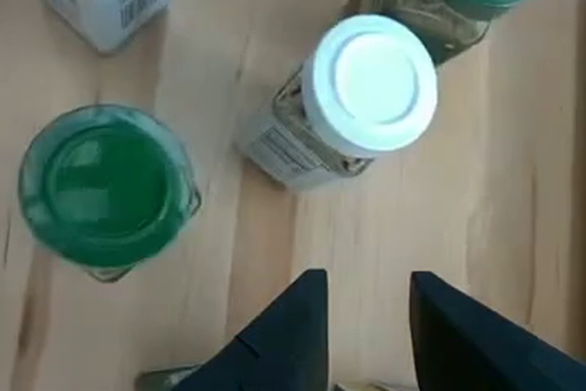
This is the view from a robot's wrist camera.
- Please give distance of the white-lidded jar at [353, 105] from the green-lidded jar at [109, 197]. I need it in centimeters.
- About 7.7 centimeters, straight-line.
